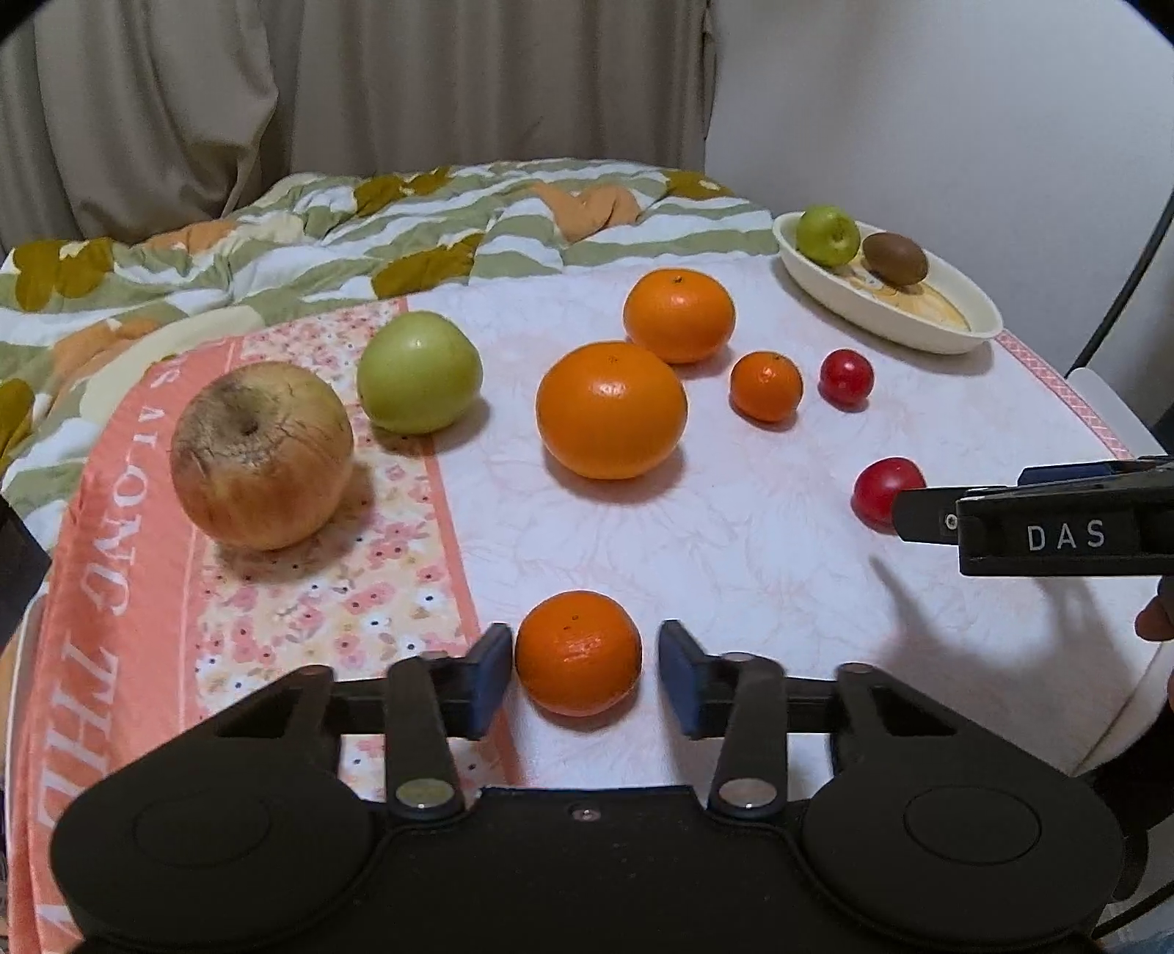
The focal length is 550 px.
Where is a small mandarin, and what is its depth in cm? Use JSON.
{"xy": [579, 652], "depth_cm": 13.9}
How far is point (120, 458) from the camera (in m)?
0.203
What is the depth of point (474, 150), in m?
1.180
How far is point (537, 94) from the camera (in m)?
1.114
